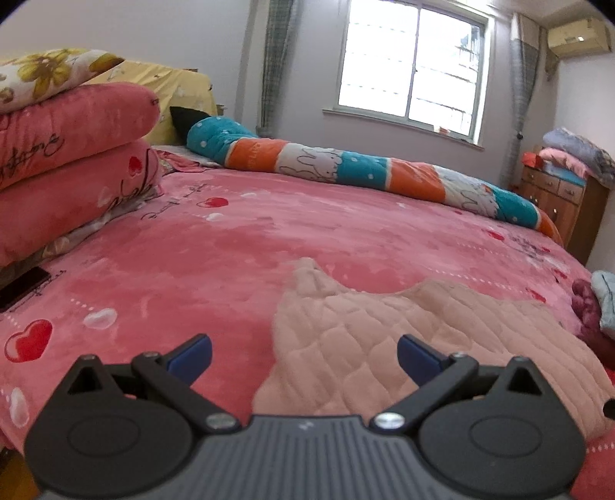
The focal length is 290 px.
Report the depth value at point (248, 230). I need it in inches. about 22.8 in
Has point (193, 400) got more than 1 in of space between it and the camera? yep
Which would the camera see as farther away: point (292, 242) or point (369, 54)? point (369, 54)
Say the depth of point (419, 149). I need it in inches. about 85.9 in
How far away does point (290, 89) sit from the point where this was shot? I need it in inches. about 83.7 in
